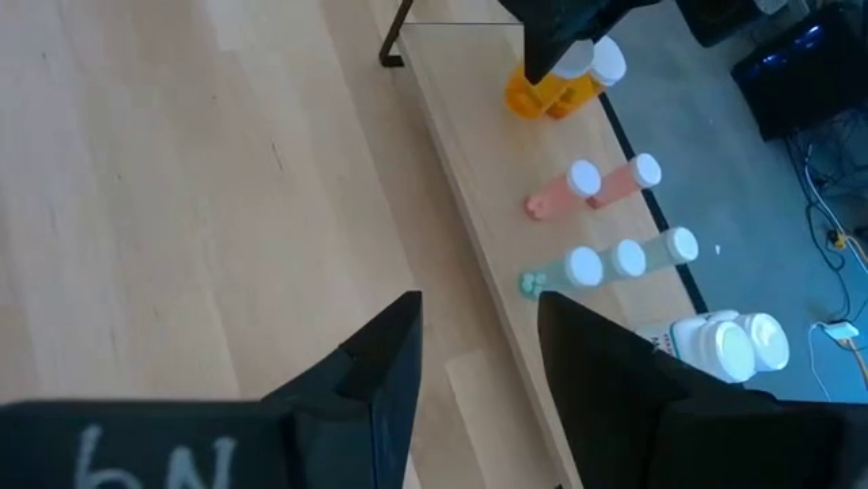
Input: Taking image rows numbered from the bottom, is the row of the white cap located at [583, 175] minus the row of the white bottle located at [709, 345] positive or negative?
(1) negative
(2) positive
Output: (2)
Input: With the camera held level facing north, which way from centre lies the white cap located at [583, 175], west or east?
(1) west
(2) east
Output: (2)
Input: Splitting the image down the middle and listing items per half, on which half's list, left or right, does the white bottle located at [709, 345] appear?
(1) right
(2) left
Output: (1)
